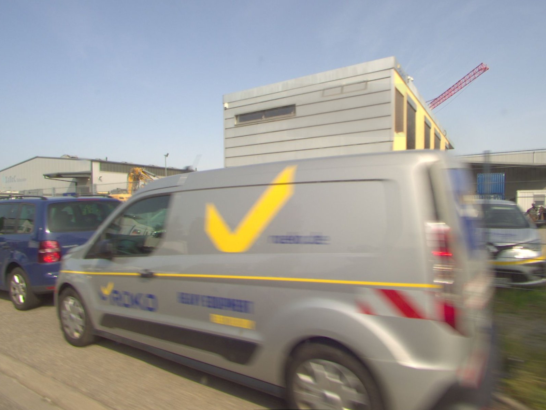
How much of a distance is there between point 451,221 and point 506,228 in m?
4.78

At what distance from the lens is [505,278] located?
4.80 metres

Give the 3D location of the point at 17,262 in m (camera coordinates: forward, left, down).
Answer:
(5.08, 3.72, 0.81)

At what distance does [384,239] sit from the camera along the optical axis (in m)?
1.83

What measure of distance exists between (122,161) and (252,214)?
2229 inches

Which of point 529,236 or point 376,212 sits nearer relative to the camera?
point 376,212

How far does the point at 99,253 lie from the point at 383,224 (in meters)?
2.52

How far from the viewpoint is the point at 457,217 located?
1.71 m

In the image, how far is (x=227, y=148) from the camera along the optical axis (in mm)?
20351

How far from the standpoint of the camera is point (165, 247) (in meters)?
2.85

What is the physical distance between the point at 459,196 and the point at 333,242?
741 millimetres

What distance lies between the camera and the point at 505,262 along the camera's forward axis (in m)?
4.86

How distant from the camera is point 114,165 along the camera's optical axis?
52725 mm

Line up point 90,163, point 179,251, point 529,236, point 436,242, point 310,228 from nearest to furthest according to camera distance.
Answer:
point 436,242, point 310,228, point 179,251, point 529,236, point 90,163

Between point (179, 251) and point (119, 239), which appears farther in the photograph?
point (119, 239)

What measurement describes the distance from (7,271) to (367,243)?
5.77 metres

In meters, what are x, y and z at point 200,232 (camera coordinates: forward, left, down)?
(2.61, 0.56, 0.21)

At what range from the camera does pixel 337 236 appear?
2.00 m

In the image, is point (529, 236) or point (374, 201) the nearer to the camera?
point (374, 201)

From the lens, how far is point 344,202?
202 cm

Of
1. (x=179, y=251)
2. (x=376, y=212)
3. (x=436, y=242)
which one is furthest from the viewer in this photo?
(x=179, y=251)

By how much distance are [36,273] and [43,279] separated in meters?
0.15

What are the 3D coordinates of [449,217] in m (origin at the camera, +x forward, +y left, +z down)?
(1.68, -0.91, 0.06)
